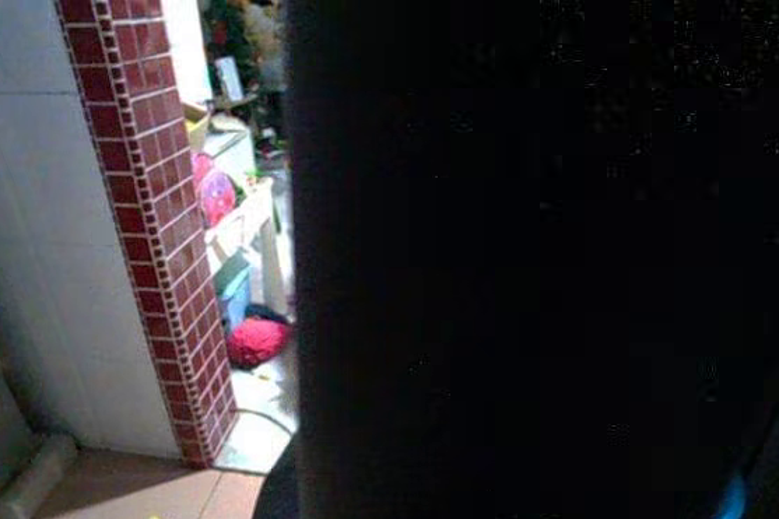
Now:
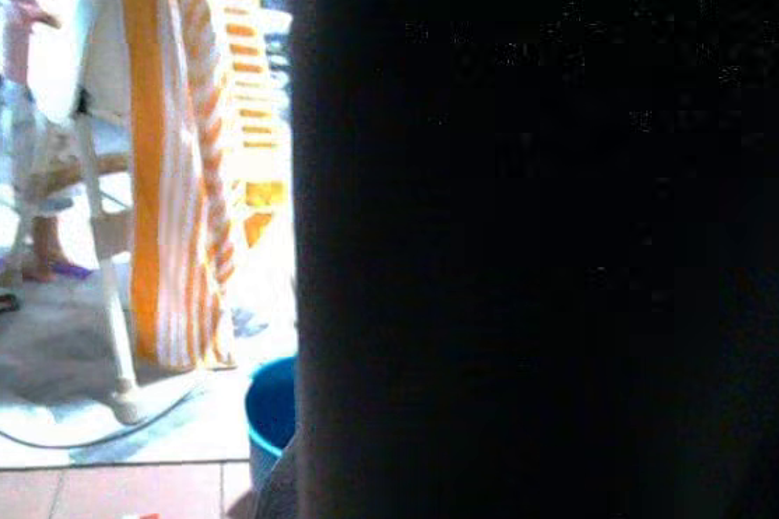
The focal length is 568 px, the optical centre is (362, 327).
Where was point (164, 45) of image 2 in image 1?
hidden
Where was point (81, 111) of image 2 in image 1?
hidden
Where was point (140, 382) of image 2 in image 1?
hidden
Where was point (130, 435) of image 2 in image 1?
hidden
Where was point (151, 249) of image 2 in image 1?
hidden
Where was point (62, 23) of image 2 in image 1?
hidden
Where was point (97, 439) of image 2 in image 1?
hidden
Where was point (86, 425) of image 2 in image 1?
hidden
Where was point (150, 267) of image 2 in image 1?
hidden
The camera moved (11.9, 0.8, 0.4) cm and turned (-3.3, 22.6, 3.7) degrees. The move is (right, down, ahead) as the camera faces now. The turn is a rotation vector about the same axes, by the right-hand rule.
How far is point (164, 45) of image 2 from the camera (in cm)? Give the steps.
In image 1: hidden, so can't triangulate
Estimated depth ~ 91.1 cm
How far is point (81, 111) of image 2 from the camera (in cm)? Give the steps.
In image 1: hidden, so can't triangulate
Estimated depth ~ 100.6 cm
